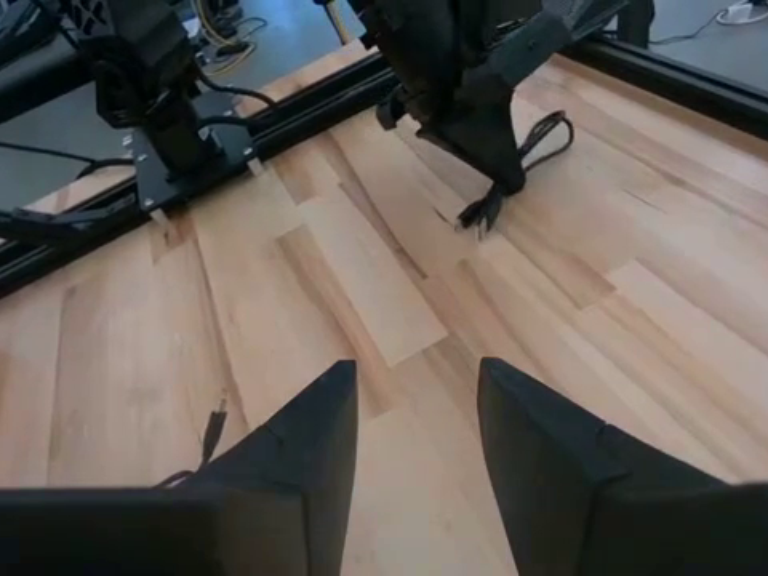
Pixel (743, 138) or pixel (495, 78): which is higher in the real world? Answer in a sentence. Of pixel (743, 138) and pixel (495, 78), pixel (495, 78) is higher.
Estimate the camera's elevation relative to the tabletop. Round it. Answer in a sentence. The camera is 0.25m above the tabletop.
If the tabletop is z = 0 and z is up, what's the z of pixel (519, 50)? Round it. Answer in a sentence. Measured up from the tabletop, pixel (519, 50) is at 0.12m.
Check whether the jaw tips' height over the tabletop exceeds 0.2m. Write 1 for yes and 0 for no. 0
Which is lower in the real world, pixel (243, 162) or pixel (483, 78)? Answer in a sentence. Of pixel (243, 162) and pixel (483, 78), pixel (243, 162) is lower.
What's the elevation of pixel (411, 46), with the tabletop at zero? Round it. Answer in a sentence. Measured up from the tabletop, pixel (411, 46) is at 0.12m.
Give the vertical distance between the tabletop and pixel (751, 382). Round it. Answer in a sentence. Pixel (751, 382) is 0.00m above the tabletop.
